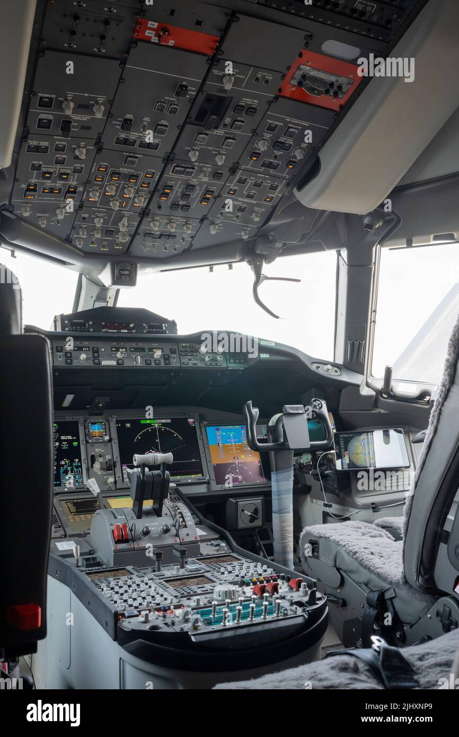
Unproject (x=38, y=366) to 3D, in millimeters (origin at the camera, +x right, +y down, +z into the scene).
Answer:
(-365, -5, 1141)

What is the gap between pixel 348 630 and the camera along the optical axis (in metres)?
2.04

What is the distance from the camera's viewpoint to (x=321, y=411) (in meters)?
2.65

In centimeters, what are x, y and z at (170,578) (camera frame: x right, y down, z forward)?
(-21, 77, 219)

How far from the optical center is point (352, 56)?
2479 millimetres

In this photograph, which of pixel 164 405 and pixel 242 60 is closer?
pixel 242 60

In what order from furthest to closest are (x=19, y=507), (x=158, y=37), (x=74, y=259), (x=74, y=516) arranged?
(x=74, y=259) → (x=74, y=516) → (x=158, y=37) → (x=19, y=507)

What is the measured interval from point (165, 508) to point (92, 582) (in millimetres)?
637

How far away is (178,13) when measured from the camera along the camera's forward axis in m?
2.15

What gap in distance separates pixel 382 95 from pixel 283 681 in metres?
2.38

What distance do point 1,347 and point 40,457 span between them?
0.22 m

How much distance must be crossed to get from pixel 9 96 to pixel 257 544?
242 cm

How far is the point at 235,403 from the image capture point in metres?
3.45

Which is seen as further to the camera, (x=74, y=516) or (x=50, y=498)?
(x=74, y=516)

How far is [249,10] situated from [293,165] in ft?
2.79

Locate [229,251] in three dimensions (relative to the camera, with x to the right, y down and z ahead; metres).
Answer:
(0.00, -0.69, 3.51)

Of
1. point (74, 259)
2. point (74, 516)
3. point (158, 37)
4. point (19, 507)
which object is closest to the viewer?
point (19, 507)

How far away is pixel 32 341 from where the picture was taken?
114 cm

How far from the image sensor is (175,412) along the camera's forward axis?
3316 millimetres

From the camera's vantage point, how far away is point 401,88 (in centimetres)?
252

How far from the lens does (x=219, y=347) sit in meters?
3.04

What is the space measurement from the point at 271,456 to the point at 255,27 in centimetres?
168

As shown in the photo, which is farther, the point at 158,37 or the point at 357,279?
the point at 357,279
